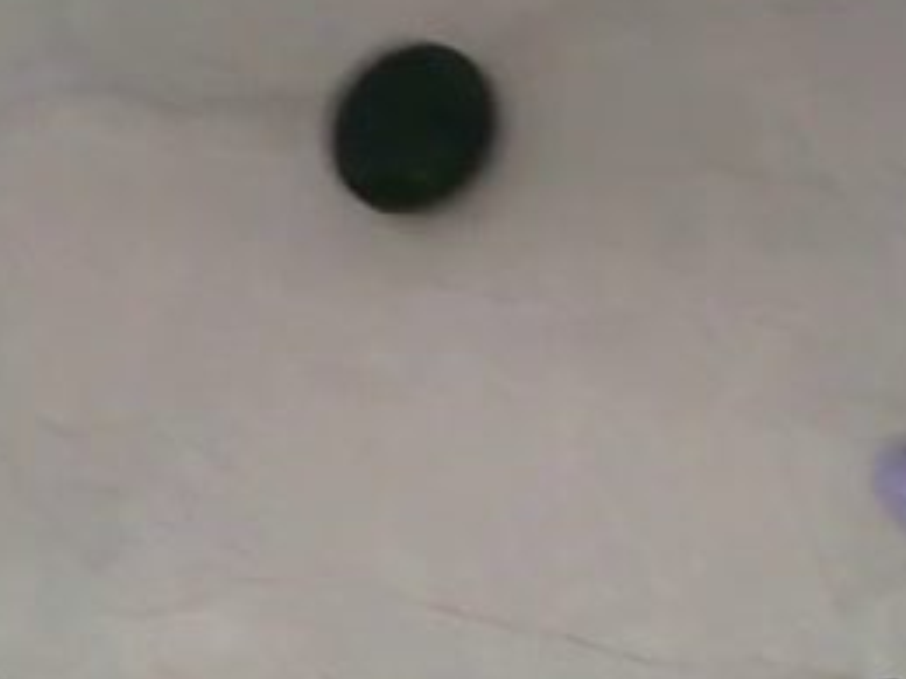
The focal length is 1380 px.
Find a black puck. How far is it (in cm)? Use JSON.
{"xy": [414, 117], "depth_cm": 36.9}
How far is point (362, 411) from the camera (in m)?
0.370
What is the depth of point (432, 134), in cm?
36.5
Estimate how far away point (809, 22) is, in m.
0.348
